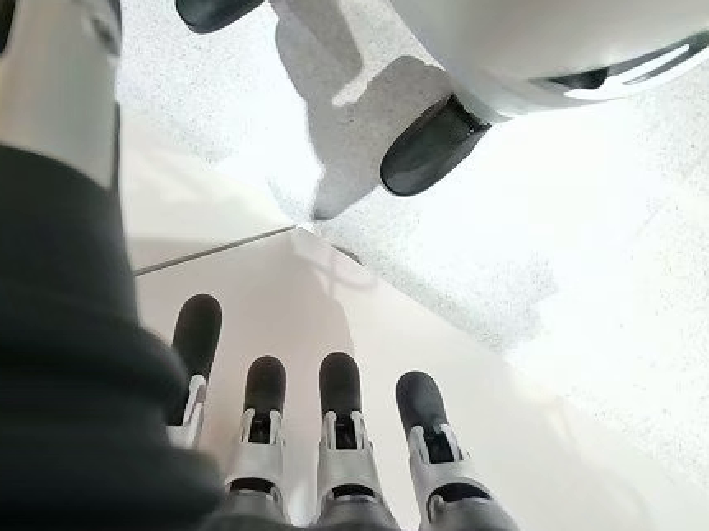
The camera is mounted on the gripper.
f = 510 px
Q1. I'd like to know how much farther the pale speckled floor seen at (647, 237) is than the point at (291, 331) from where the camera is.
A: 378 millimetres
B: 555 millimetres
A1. A

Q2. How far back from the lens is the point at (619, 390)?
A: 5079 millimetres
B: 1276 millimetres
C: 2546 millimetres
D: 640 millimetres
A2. D

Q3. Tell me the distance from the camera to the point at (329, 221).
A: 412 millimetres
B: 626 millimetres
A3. B

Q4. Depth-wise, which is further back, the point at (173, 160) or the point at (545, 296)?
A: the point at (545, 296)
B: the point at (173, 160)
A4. A

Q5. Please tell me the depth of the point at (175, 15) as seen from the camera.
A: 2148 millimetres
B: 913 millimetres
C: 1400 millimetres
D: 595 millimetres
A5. D

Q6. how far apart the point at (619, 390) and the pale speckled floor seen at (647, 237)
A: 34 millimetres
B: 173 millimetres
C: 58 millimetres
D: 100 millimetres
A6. B

